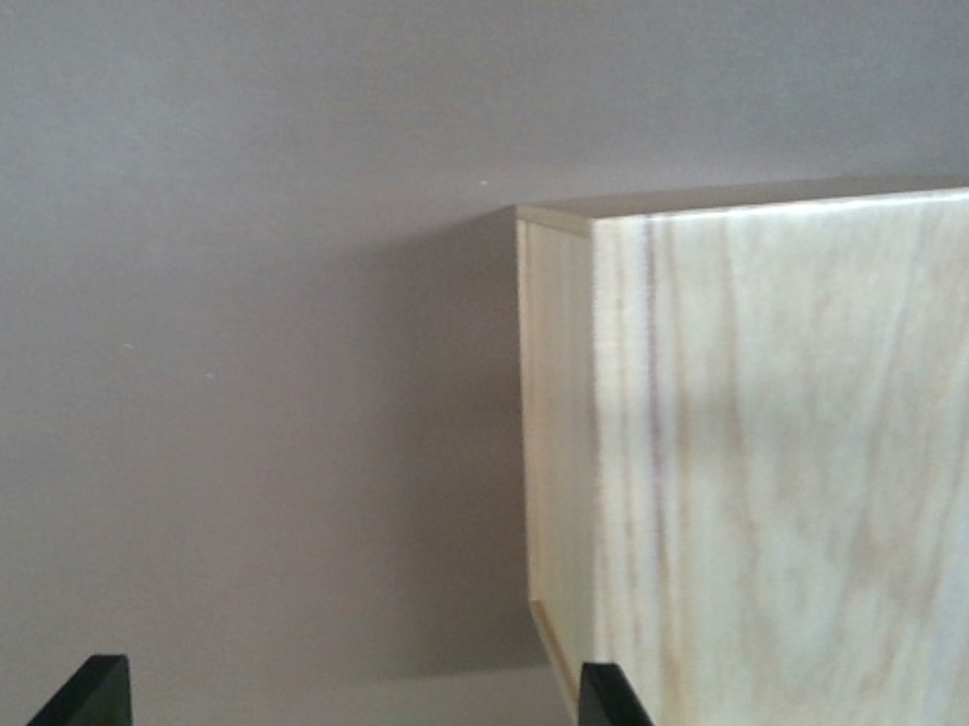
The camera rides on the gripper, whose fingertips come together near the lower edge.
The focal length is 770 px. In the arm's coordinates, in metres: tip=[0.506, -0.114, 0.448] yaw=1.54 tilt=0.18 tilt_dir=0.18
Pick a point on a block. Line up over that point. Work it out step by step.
Block: at (776, 378)
Where the gripper would land: (367, 347)
Gap right in the image ~ 0.219 m
Gap up in the image ~ 0.014 m (measured in the arm's xy plane; from this camera angle, the point appears below the landing spot)
Image right, in the arm's axes = (cos(yaw), sin(yaw)) = (cos(1.54), sin(1.54)) = (0.031, 1.000)
Image up, in the arm's axes = (-sin(yaw), cos(yaw)) = (-1.000, 0.031)
Move = gap right * image right + gap up * image up = 0.219 * (0.031, 1.000) + 0.014 * (-1.000, 0.031) = (-0.007, 0.219) m
Goal = tip + move = (0.506, -0.114) + (-0.007, 0.219) = (0.499, 0.105) m
Distance to move = sqrt((-0.007)**2 + 0.219**2) = 0.219 m
Lined up already (within 0.02 m)? 0.219 >= 0.02, so no
